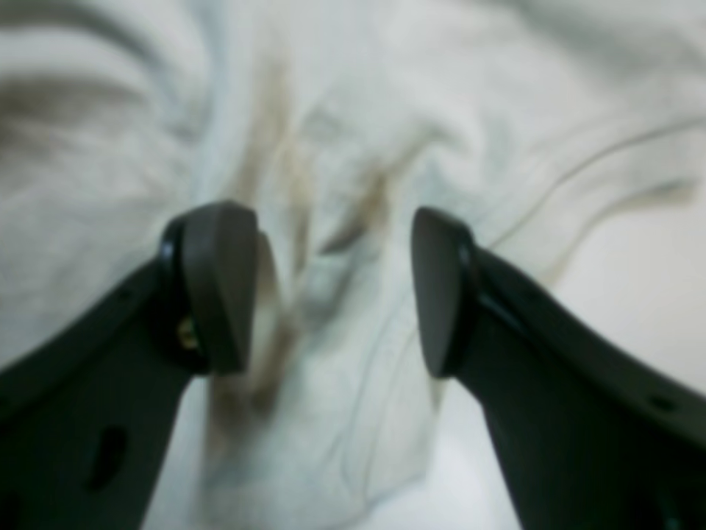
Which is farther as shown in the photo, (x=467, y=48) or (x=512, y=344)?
(x=467, y=48)

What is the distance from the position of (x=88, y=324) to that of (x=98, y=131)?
9.4 cm

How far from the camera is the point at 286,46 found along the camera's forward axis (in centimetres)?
14.2

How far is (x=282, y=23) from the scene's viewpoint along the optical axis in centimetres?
14.1

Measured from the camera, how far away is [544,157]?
15.4cm

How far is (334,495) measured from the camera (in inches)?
5.72

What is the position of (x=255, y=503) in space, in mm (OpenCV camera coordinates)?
(-35, 85, 142)

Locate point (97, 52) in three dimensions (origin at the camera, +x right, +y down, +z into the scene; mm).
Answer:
(-87, -72, 132)

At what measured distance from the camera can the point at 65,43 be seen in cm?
13.0

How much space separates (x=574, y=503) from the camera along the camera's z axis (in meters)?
0.063

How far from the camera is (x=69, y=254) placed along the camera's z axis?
5.23 inches

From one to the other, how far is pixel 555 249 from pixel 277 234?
10.3 centimetres

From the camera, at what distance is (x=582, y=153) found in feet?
0.510

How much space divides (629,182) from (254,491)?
184mm

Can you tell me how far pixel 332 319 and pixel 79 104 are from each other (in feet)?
0.375

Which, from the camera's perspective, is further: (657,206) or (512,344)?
(657,206)

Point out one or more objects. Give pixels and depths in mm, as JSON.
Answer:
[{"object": "shirt", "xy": [332, 148], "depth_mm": 144}]
